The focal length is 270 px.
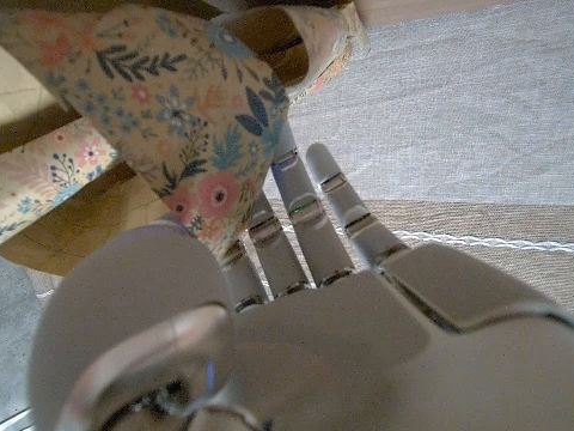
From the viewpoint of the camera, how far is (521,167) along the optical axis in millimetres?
393

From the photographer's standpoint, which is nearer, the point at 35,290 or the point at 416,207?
the point at 416,207

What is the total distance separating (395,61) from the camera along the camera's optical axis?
391 millimetres

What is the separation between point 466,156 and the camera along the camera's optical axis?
40.3 cm

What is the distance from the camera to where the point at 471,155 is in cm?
40.1

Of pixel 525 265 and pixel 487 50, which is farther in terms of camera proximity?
pixel 525 265

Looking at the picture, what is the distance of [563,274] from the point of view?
416 millimetres

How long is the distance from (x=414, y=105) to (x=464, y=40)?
0.085 metres

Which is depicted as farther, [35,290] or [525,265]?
[35,290]

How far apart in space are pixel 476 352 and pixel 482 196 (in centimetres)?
43.1

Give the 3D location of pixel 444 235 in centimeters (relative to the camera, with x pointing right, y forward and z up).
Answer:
(23.7, 43.5, -2.9)

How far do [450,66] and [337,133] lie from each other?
157mm

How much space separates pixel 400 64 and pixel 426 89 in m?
0.048

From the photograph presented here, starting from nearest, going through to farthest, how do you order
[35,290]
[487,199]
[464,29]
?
[464,29]
[487,199]
[35,290]

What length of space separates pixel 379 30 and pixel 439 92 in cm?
11.3

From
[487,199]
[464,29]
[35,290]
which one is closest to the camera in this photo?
[464,29]

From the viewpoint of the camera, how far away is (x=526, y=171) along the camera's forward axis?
1.292 feet

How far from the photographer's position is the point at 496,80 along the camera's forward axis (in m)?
0.376

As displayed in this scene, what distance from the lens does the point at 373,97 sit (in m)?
0.406

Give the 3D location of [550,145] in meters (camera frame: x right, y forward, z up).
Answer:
(0.335, 0.382, 0.082)

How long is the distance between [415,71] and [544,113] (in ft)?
0.532

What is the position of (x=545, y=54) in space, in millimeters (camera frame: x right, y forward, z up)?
(310, 362, 178)

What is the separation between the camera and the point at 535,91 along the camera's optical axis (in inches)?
14.64
